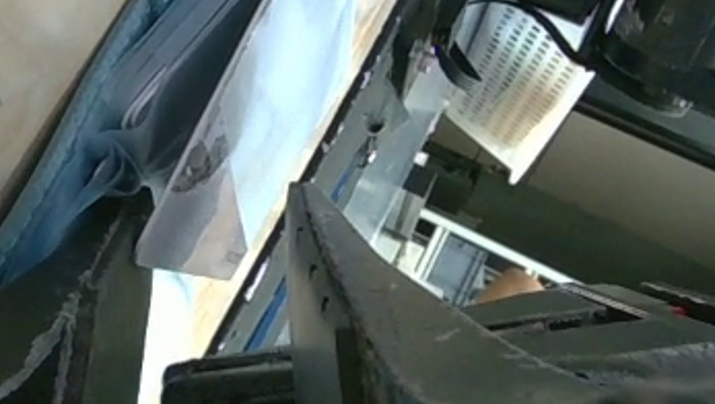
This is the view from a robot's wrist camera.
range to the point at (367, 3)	301 millimetres
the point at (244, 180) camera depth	156 millimetres
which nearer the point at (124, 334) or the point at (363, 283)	The point at (363, 283)
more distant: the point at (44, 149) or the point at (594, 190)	The point at (594, 190)
